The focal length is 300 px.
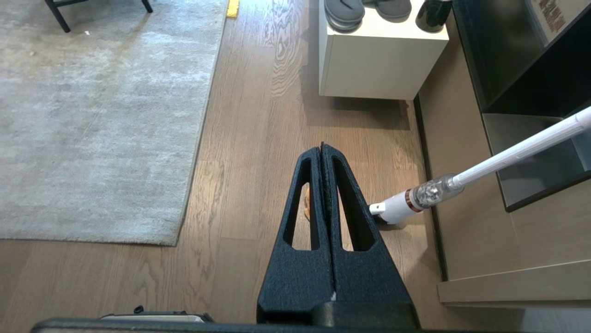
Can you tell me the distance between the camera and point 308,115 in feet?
4.16

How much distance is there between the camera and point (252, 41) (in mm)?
1449

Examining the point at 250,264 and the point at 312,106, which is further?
the point at 312,106

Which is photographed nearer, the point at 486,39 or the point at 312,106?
the point at 486,39

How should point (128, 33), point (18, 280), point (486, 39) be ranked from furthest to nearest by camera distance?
point (128, 33) → point (18, 280) → point (486, 39)

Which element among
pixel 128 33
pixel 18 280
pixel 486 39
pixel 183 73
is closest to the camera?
pixel 486 39

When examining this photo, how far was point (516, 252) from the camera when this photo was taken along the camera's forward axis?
26.15 inches

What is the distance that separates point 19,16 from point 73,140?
84.8cm

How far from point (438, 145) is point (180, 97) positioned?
1.07 metres

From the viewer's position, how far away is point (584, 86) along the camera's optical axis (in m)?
0.74

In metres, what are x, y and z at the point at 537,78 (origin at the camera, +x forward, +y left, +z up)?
(0.731, -0.613, 0.220)

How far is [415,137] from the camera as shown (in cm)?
123.9

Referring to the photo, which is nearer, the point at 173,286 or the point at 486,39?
the point at 486,39

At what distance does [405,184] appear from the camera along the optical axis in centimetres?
114.3

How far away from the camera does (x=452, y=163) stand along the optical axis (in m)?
0.98

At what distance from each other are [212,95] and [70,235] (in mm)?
749

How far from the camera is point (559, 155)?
0.73 metres

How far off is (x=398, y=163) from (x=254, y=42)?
89.5 cm

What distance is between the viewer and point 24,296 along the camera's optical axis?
94.5 centimetres

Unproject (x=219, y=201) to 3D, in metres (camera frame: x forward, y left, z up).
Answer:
(1.094, 0.280, -0.128)

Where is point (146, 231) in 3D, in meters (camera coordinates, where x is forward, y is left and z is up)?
(1.024, 0.517, -0.225)

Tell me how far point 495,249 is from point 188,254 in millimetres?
922

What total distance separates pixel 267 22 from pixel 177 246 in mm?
1161
